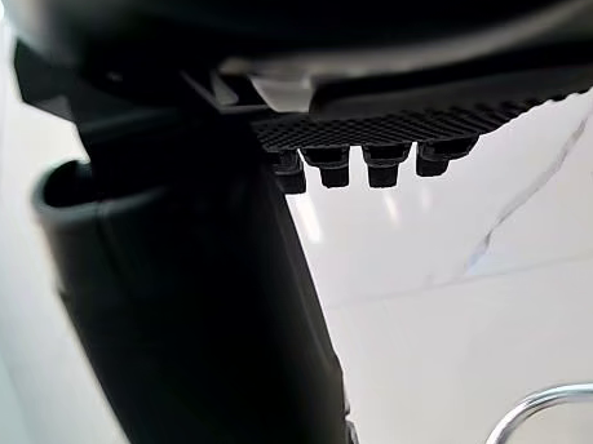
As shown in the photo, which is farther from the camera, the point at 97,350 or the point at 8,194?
the point at 8,194

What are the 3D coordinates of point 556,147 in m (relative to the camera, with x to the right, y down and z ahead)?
(0.297, -0.086, 0.426)

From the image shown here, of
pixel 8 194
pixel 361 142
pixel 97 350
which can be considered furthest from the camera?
pixel 8 194

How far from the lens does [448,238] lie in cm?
50.5

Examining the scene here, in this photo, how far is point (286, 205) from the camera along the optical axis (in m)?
0.064

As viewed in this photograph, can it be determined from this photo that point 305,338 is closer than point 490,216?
Yes

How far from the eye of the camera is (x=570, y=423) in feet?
1.420

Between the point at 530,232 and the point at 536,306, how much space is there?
0.093 m

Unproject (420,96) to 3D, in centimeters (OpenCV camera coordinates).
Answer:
(2.0, -2.0, 6.3)

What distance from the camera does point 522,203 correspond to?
0.451 meters

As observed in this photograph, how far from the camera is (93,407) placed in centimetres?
86.2

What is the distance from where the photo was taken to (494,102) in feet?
0.210

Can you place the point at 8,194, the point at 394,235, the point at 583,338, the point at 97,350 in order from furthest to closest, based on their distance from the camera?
the point at 8,194 > the point at 394,235 > the point at 583,338 > the point at 97,350

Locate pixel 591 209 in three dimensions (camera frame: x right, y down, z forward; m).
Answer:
(0.333, -0.015, 0.410)

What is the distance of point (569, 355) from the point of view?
1.412ft

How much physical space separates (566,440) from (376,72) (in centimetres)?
58.4

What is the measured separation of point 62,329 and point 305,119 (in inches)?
39.32

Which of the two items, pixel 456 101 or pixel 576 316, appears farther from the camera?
pixel 576 316

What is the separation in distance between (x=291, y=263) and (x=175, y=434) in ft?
0.090

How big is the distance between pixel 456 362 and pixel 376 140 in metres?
0.518

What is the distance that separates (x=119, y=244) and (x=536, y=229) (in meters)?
0.503

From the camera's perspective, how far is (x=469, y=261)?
492 mm

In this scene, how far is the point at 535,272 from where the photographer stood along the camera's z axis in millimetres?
447
